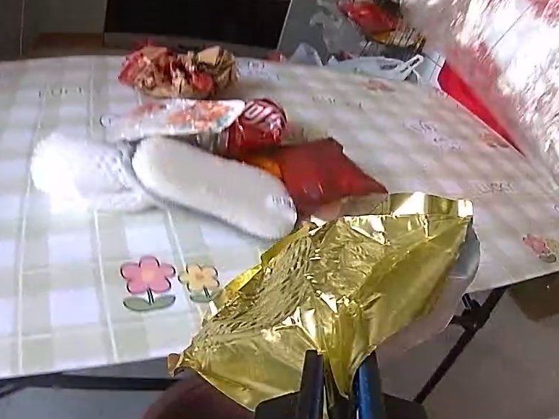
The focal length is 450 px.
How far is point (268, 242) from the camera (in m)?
0.382
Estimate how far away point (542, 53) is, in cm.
18.2
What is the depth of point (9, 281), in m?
0.260
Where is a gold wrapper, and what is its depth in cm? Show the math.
Pixel: (338, 286)
Edges: (230, 397), (429, 195)
Span in pixels = sqrt((429 - 230)^2 + (397 - 195)^2) = 284 px
Actual span: about 9.8 cm
Depth = focal length * actual span / span in pixels = 450 * 9.8 / 284 = 15.5 cm
